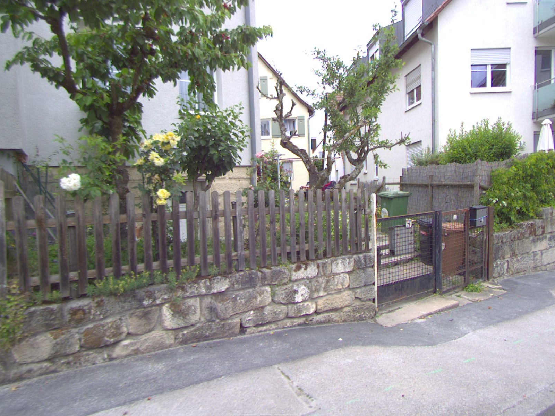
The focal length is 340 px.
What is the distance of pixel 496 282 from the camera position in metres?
6.27

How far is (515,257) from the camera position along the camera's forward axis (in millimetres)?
7005

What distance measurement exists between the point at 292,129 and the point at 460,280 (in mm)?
3760

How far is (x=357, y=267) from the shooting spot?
4448mm

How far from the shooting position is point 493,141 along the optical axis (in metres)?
7.74

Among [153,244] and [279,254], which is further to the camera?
[279,254]

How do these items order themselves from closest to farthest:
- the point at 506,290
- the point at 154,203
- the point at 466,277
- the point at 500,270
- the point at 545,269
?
the point at 154,203, the point at 506,290, the point at 466,277, the point at 500,270, the point at 545,269

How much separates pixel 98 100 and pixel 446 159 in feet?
25.8

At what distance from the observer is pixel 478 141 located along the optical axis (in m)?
7.84

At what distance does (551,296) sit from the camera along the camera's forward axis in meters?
5.44

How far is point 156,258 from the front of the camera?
314 cm

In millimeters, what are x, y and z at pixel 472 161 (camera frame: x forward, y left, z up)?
(6953, -3887, 895)

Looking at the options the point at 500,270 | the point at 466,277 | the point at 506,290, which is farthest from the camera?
the point at 500,270

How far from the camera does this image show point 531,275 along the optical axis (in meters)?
6.92

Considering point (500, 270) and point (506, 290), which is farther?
point (500, 270)

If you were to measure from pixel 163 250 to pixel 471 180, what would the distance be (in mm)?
6170

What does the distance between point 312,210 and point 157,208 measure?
181 cm

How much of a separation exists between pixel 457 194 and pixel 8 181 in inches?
312

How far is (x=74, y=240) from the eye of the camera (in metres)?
2.74

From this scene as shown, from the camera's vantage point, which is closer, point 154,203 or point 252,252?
point 154,203

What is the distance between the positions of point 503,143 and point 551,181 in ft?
5.13

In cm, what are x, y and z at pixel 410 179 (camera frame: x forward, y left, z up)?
(990, -381, 79)

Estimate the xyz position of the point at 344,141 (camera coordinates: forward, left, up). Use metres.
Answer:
(5.20, -1.02, 0.96)
